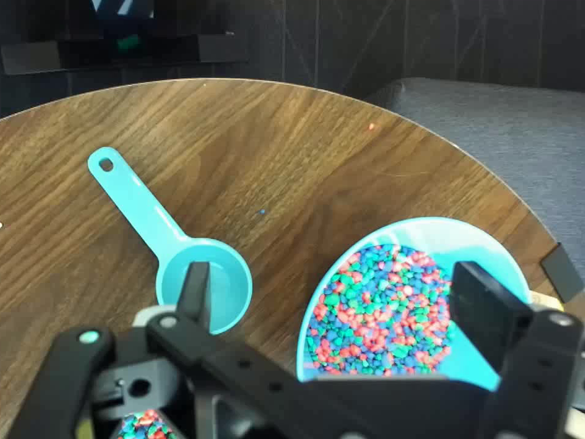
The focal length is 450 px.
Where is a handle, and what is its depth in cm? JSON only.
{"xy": [143, 211], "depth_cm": 30.3}
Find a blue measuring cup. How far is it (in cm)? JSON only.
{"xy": [178, 249], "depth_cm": 30.3}
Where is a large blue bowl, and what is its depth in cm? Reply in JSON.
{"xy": [443, 236], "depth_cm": 30.6}
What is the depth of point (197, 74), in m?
1.25
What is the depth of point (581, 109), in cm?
105.6
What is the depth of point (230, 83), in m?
0.32
